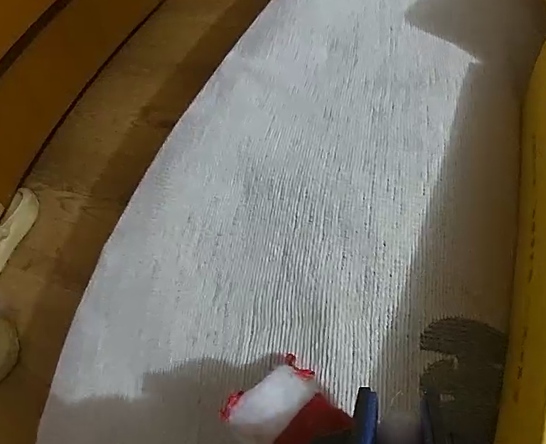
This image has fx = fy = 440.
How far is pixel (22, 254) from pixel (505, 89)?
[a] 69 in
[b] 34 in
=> [b]
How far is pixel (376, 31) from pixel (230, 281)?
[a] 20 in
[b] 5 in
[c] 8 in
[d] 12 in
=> [c]
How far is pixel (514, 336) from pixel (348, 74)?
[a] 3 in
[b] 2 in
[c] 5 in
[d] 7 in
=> [d]
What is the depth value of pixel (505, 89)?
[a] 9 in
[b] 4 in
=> [a]
